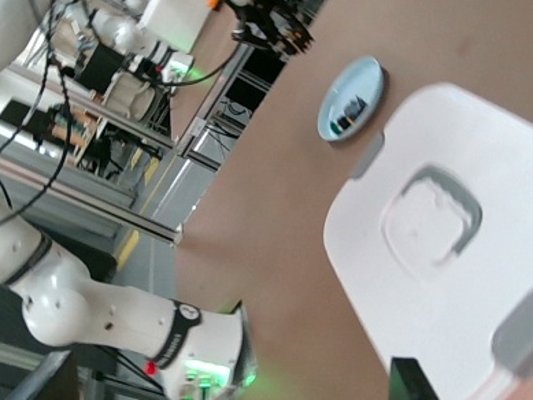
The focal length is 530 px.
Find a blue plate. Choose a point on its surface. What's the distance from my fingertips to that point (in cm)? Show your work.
Where the fingertips would meet: at (238, 367), depth ≈ 16.4 cm
Blue plate: at (350, 103), depth ≈ 101.8 cm
Ahead = object depth - fingertip depth = 101.8 - 16.4 = 85.4 cm
Right of the fingertips ≈ 15.8 cm
Down from the fingertips ≈ -19.7 cm
Total distance = sqrt(ahead^2 + right^2 + down^2) = sqrt(85.4^2 + 15.8^2 + (-19.7)^2) = 89.1 cm
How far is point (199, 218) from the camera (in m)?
1.558
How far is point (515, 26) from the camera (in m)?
0.752
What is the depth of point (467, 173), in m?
0.477
